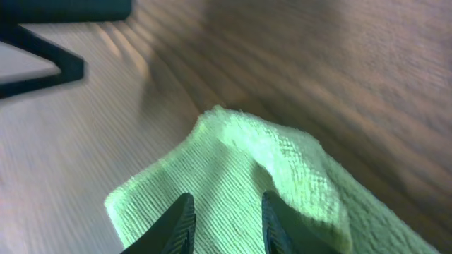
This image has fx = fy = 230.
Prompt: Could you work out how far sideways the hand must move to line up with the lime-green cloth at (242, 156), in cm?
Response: right: 1.1

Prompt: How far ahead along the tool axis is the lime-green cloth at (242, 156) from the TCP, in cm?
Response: 4.3

